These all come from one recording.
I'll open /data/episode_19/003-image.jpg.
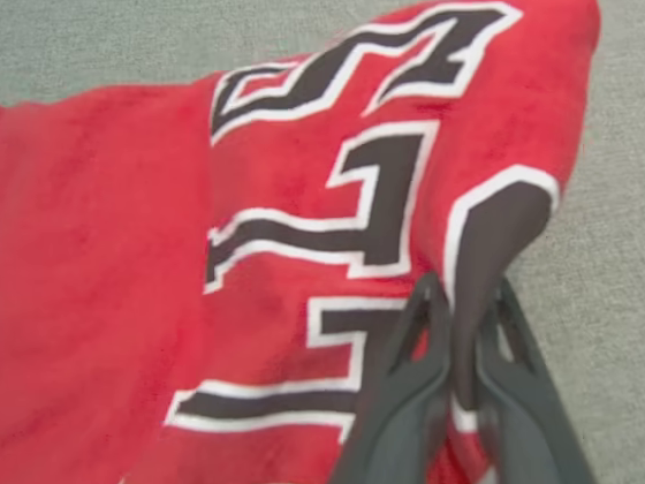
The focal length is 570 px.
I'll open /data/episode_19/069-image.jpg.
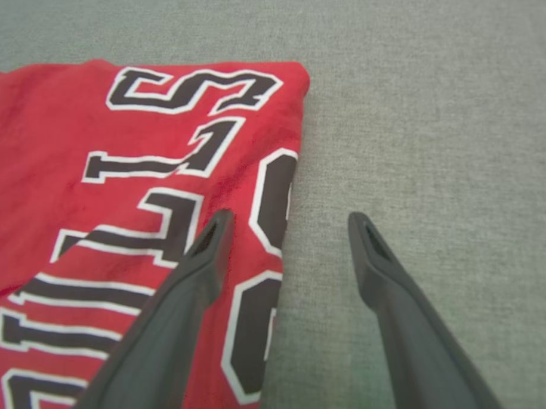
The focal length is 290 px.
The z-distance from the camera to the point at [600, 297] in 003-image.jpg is 0.155 metres.
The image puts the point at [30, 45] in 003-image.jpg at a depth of 0.251 metres.
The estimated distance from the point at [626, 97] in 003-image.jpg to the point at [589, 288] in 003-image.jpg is 0.091 metres.
